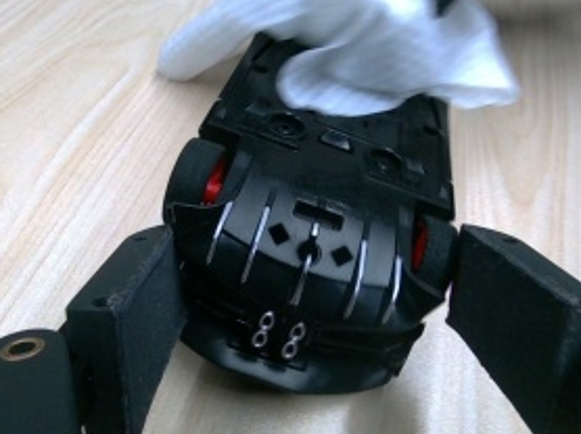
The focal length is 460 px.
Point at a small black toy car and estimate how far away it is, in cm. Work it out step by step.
Location: (310, 195)
Edge pixels: (175, 171), (449, 280)
Span in pixels = √((449 - 175)² + (280 - 171)²) = 295 px
Physical span ≈ 5.6 cm
Distance from the camera = focal length · physical span / span in pixels = 460 · 5.6 / 295 = 8.7 cm
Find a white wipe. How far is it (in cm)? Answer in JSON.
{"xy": [389, 53], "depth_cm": 12.0}
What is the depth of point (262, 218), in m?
0.08
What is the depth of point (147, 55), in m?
0.19
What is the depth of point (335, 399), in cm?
11.4
